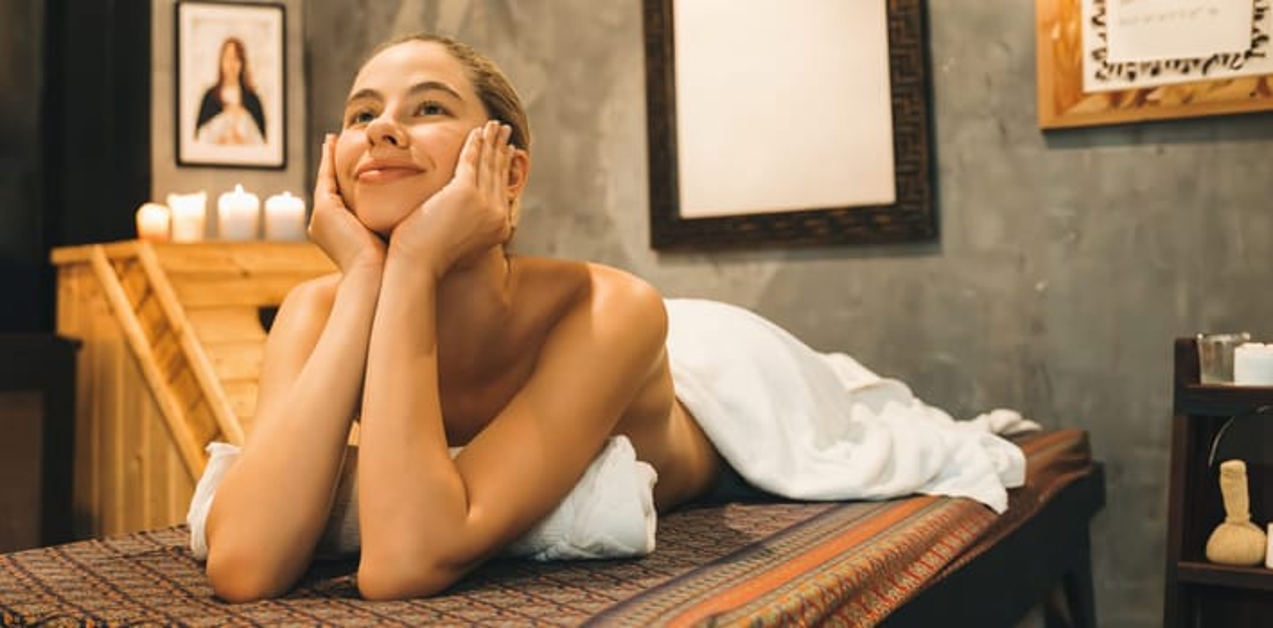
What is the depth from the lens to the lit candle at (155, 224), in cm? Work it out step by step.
Edges: (152, 201), (152, 241)
Physical size across the view ≈ 11.2 cm
Size in the image = 241 - 201 = 40 px
Focal length ≈ 1120 px
Depth = focal length · physical size / size in the image = 1120 · 11.2 / 40 = 313.6 cm
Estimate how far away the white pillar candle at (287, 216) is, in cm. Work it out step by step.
Edges: (285, 191), (284, 241)
Physical size across the view ≈ 14.5 cm
Size in the image = √((285 - 284)² + (241 - 191)²) = 50 px
Depth = focal length · physical size / size in the image = 1120 · 14.5 / 50 = 324.8 cm
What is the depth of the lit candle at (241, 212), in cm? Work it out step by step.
Edges: (238, 184), (238, 240)
Physical size across the view ≈ 15.9 cm
Size in the image = 240 - 184 = 56 px
Depth = focal length · physical size / size in the image = 1120 · 15.9 / 56 = 318.0 cm
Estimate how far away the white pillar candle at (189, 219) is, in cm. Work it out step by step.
Edges: (186, 193), (186, 242)
Physical size across the view ≈ 13.9 cm
Size in the image = 242 - 193 = 49 px
Depth = focal length · physical size / size in the image = 1120 · 13.9 / 49 = 317.7 cm
